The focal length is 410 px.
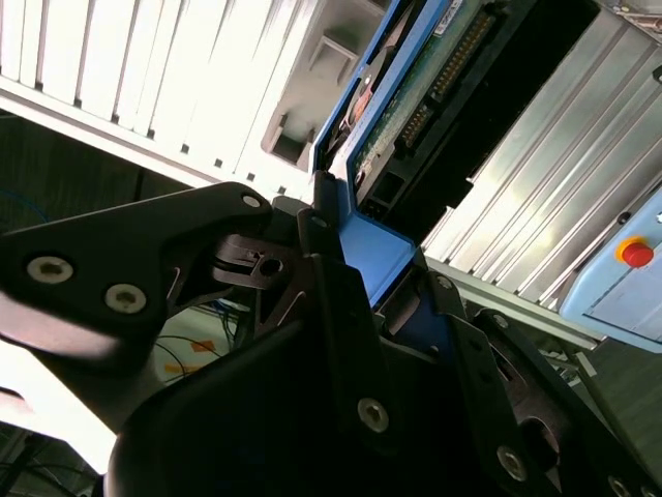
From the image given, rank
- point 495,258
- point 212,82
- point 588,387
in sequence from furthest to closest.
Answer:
point 588,387
point 495,258
point 212,82

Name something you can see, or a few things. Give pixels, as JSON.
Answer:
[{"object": "connector pins", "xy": [455, 53]}]

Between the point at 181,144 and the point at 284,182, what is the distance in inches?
4.89

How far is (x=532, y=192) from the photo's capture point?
49.3 cm

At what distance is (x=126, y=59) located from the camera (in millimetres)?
417

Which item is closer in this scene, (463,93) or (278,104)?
(463,93)

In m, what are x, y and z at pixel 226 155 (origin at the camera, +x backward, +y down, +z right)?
(-0.471, -0.104, -0.120)

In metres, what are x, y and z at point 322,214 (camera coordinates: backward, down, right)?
(-0.126, -0.010, -0.002)

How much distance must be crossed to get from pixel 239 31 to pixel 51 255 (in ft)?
1.308

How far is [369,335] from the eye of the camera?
3.28 inches

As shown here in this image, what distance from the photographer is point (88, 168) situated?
1337 mm

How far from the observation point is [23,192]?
1392 mm

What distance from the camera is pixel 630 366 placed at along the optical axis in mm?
1810

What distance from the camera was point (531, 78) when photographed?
114mm

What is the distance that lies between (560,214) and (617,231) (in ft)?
0.209

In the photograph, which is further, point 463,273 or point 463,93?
point 463,273

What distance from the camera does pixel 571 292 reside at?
0.524 m

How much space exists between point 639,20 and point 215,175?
44.8cm
